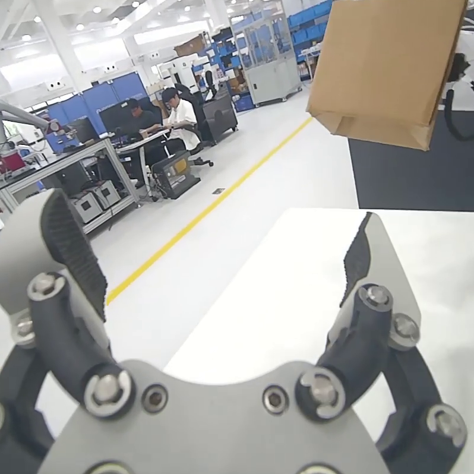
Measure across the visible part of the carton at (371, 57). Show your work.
Physical span ~ 7.7 cm
Opposite edges: (322, 45), (448, 78)
Span in pixels = sqrt((448 - 322)**2 + (78 - 45)**2) = 130 px
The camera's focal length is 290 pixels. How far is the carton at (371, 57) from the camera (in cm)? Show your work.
Distance = focal length * physical span / span in pixels = 290 * 7.7 / 130 = 17.2 cm
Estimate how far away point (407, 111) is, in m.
0.16
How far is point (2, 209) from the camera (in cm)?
263.4
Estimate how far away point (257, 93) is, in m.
5.63
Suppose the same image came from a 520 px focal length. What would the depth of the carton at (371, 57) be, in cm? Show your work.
Distance = focal length * physical span / span in pixels = 520 * 7.7 / 130 = 30.8 cm
